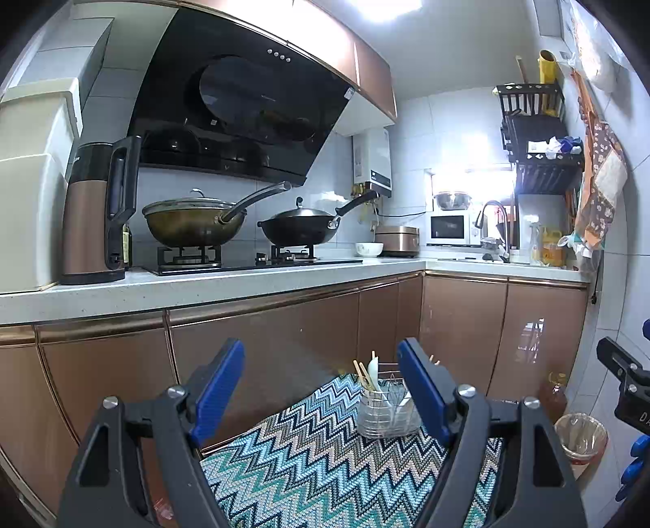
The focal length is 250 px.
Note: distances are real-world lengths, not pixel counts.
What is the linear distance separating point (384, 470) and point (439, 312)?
0.972m

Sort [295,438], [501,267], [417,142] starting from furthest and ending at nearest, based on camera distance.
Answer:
[417,142], [501,267], [295,438]

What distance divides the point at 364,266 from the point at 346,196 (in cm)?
97.4

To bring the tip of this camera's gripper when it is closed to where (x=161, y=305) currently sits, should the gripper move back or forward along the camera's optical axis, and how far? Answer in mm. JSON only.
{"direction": "forward", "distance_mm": 219}

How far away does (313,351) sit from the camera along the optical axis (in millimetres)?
634

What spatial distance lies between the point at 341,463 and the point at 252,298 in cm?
37.4

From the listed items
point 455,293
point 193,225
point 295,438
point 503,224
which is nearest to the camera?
point 295,438

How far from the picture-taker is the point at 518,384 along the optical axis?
85.0cm

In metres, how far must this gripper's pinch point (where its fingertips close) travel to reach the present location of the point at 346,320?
0.618

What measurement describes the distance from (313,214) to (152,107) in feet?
2.361

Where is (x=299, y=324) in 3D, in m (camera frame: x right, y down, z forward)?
(-0.054, 0.123, 0.591)

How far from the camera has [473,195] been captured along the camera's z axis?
4.798ft

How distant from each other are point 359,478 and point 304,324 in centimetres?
38.1

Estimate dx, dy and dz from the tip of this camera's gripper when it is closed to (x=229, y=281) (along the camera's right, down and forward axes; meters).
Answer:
(-0.171, -0.019, 0.314)

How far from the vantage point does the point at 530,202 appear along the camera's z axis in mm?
1157

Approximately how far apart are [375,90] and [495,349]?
1488 millimetres

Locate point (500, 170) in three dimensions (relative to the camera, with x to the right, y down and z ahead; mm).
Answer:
(1248, -718, 1299)

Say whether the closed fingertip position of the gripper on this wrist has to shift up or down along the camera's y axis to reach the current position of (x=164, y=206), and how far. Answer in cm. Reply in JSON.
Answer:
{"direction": "up", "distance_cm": 20.4}

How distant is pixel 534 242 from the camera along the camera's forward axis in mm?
1153

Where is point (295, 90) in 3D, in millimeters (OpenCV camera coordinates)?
(-102, -707, 774)

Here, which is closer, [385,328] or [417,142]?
[385,328]

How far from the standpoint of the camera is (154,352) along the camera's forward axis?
0.341m

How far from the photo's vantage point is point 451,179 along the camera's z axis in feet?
5.153

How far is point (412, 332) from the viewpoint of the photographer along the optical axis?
1164 mm

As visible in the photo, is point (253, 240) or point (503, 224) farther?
point (503, 224)

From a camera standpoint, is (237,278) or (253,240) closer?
(237,278)

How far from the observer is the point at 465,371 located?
41.87 inches
